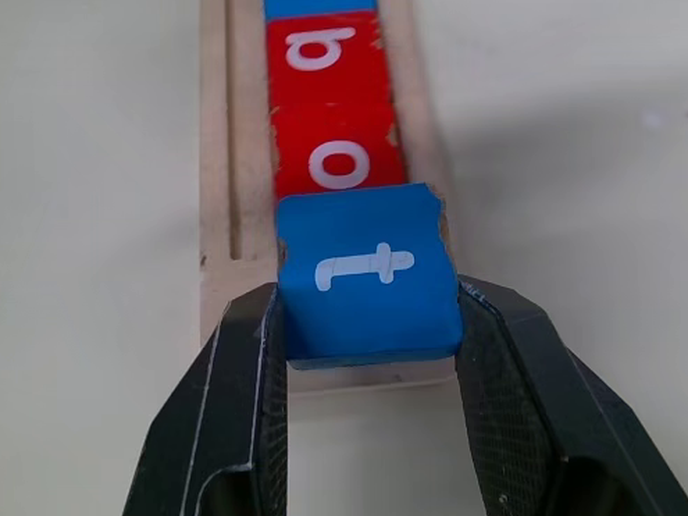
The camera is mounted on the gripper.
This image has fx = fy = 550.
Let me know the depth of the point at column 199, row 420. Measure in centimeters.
6.3 centimeters

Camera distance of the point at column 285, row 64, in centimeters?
14.7 centimeters

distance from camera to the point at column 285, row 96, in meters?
0.143 meters

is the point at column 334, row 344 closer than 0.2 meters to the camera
yes

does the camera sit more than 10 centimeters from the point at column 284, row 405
no

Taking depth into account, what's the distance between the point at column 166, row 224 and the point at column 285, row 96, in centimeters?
4.5 centimeters

